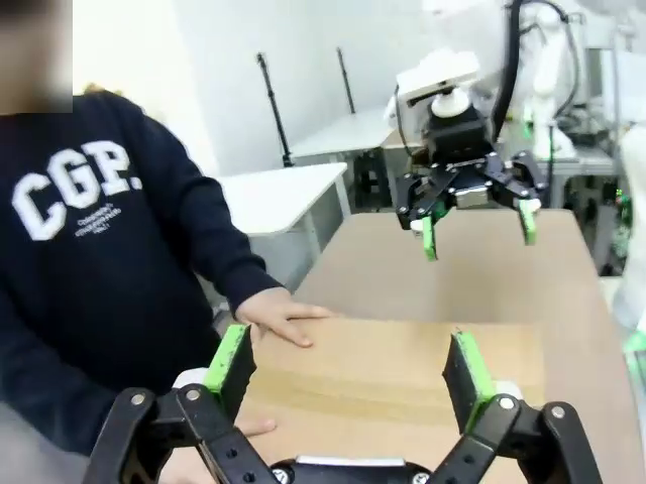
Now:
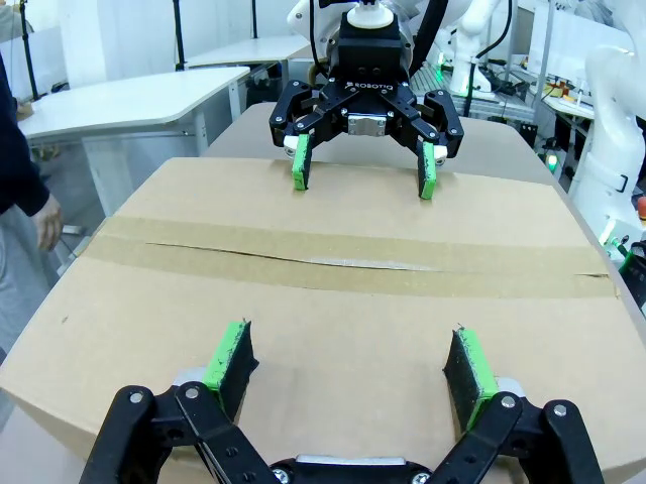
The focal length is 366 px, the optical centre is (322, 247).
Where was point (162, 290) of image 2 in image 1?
[278, 419]
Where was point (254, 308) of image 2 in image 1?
[322, 431]
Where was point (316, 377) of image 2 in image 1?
hidden
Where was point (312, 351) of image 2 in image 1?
[343, 455]
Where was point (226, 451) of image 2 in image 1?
on the gripper
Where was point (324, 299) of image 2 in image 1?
[354, 429]
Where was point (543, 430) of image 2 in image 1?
on the gripper
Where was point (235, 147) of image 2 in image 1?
[334, 269]
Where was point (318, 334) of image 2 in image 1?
[348, 447]
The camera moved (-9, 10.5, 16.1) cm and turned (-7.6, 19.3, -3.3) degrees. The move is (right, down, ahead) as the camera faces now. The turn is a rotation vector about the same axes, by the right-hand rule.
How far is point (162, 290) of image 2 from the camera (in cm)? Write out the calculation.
In image 1: (278, 419)
Lens distortion: too large to triangulate
Depth ≈ 17.4 cm
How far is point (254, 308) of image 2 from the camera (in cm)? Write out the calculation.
In image 1: (322, 431)
Lens distortion: too large to triangulate
Depth ≈ 16.7 cm
